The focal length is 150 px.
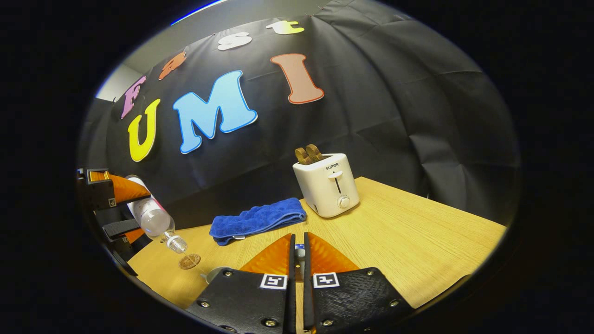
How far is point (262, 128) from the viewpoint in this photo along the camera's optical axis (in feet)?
1.75

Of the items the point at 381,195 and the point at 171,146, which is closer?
the point at 381,195

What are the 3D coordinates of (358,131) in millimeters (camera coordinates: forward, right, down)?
(581, 277, -241)

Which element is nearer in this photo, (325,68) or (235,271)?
(235,271)

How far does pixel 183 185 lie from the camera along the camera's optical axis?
54.2cm

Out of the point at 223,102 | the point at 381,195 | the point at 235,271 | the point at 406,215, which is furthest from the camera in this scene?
the point at 223,102

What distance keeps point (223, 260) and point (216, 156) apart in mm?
423

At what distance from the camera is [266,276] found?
66mm

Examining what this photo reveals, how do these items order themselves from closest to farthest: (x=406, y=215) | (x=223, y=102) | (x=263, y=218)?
1. (x=406, y=215)
2. (x=263, y=218)
3. (x=223, y=102)

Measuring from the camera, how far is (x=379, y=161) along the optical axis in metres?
0.59

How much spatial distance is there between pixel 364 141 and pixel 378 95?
257 mm

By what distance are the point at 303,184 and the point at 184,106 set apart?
0.63 m

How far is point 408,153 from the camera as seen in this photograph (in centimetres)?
54.2

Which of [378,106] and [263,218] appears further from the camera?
[378,106]

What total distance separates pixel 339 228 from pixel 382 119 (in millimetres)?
549

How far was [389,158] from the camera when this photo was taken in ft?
1.89

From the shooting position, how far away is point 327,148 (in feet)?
1.95

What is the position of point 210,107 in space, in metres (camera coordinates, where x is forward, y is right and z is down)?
(0.484, -0.329, -0.337)

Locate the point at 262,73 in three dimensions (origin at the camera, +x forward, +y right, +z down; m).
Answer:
(0.485, -0.129, -0.518)

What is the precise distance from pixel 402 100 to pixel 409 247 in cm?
64.0

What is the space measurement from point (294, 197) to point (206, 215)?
0.41 meters

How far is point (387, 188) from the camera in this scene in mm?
411

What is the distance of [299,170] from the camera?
425 mm
